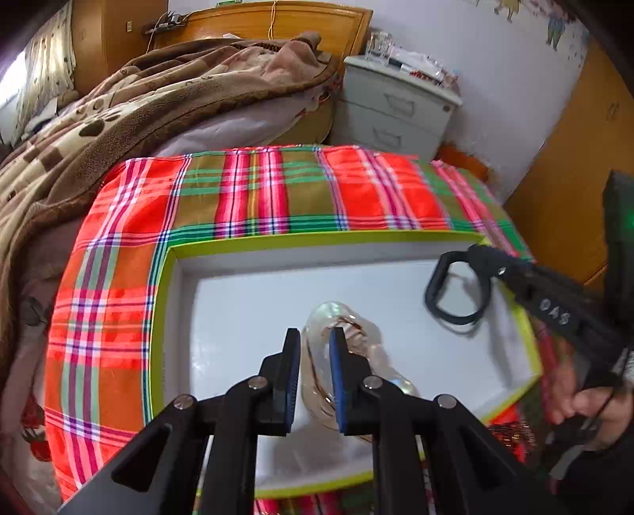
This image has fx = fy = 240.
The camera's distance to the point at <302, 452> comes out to 4.6 in.
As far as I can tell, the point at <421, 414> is 2.5 in from the camera.
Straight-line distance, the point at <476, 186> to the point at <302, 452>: 16.9 in.
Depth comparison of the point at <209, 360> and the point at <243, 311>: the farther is the point at <243, 311>.
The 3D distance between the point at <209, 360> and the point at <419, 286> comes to 6.7 in.
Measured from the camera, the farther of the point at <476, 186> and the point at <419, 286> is the point at <476, 186>.
